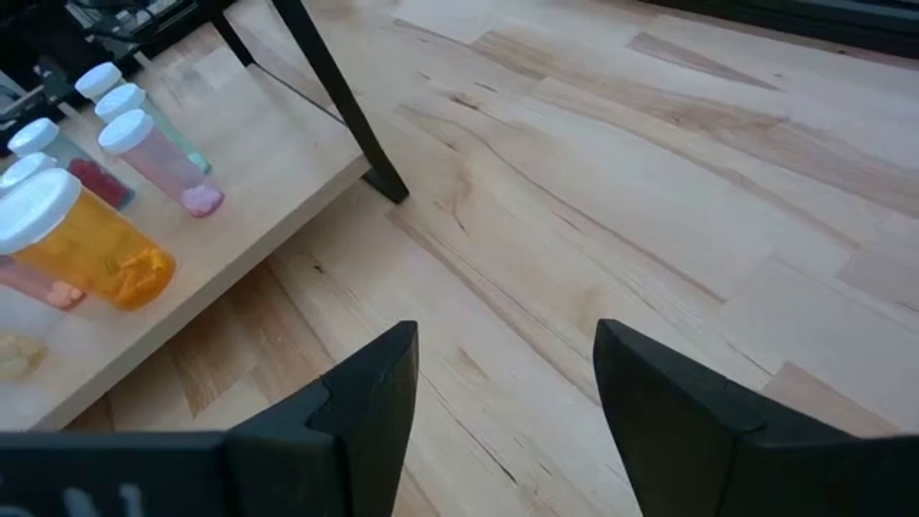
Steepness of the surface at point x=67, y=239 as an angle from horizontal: 79°
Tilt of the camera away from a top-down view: 39°
